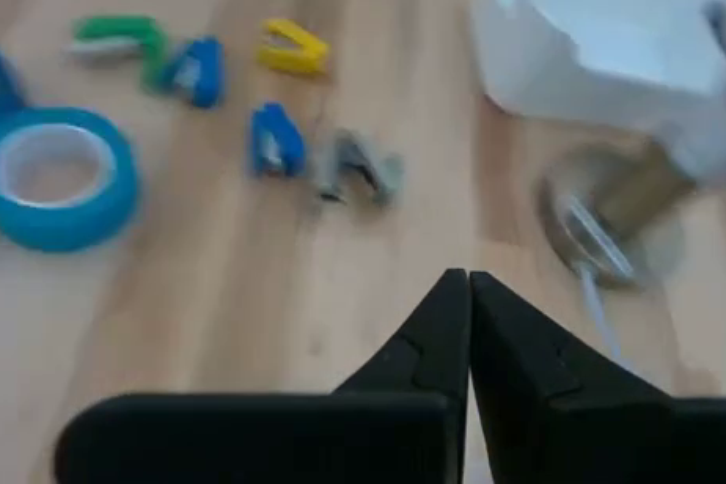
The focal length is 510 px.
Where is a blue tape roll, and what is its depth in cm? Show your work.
Pixel: (54, 227)
Edges: (29, 110), (75, 249)
Size in the image = √((75 − 29)² + (249 − 110)²) = 146 px
True size ≈ 6.4 cm
Depth = focal length × true size / size in the image = 510 × 6.4 / 146 = 22.4 cm
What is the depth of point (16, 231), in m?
0.205
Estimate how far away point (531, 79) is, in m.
0.321
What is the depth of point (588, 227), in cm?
30.3
